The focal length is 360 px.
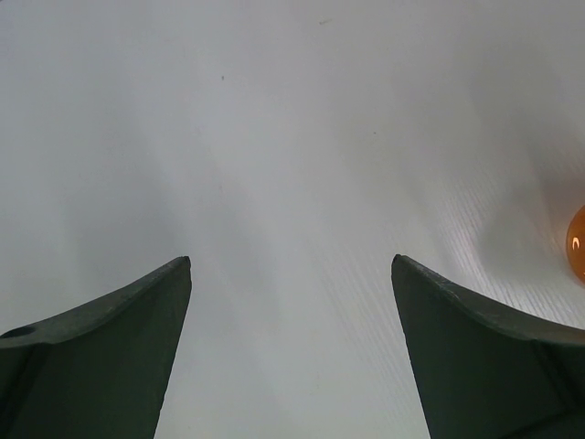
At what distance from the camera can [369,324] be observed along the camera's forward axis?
306 mm

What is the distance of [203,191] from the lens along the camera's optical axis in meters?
0.326

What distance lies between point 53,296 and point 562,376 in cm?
39.6

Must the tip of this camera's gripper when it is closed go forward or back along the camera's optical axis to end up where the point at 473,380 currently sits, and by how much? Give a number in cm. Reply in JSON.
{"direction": "back", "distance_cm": 6.6}

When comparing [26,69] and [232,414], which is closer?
[232,414]

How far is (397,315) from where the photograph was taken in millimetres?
304

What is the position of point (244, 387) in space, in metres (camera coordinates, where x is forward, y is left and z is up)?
(0.315, 0.045, -0.146)

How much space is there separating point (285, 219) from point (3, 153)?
0.290 metres

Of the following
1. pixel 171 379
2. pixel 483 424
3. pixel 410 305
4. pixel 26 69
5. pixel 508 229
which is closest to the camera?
pixel 483 424

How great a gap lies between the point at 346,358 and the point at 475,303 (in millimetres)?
233

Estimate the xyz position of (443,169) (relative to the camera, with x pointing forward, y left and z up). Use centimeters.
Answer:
(30.5, -12.7, 4.5)

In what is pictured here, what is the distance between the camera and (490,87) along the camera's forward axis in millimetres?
303

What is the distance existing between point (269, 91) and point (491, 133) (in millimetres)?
197

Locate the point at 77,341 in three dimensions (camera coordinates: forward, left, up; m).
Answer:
(0.072, 0.044, -0.024)

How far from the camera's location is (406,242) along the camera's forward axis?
0.306 meters

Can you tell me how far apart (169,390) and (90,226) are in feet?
0.559

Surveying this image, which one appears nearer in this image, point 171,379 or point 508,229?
point 508,229

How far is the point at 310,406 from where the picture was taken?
308 millimetres

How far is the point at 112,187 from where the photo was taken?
336 millimetres

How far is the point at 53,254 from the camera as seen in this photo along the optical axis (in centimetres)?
34.0

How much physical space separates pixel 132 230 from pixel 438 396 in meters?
0.303

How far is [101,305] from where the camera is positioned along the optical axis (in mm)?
94

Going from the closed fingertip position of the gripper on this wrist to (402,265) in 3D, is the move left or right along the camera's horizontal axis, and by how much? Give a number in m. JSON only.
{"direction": "right", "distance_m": 0.043}

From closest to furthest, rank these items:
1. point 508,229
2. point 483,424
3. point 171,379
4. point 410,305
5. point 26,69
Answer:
point 483,424 < point 410,305 < point 508,229 < point 171,379 < point 26,69

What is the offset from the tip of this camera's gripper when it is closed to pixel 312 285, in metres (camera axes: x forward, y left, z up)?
(0.163, -0.016, -0.038)

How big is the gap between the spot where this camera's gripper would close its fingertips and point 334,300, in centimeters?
17.2

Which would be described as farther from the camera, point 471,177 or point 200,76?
point 200,76
